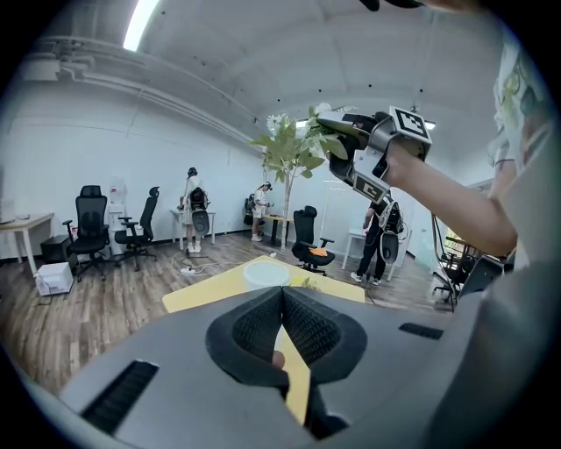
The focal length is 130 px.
Operator: What's the camera depth reading for the surface at <189, 297>?
Robot: 0.39 m.
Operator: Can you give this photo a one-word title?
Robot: Workspace
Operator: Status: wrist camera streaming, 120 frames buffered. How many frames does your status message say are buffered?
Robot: The status message says 120 frames are buffered.
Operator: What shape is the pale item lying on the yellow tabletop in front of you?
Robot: The pale item on the yellow tabletop is round.
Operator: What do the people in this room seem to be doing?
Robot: They seem to be handling things at tables while wearing backpack-like gear, with one using a hand-held gripper device.
Operator: What's farther from the viewpoint: the surface at <197, 245> or the surface at <292, 256>?
Robot: The surface at <292, 256>.
Operator: distance camera the surface at <330, 257>
Robot: 1.95 m.
Operator: Estimate the distance between the camera and the spot located at <265, 274>.
Robot: 0.24 m.
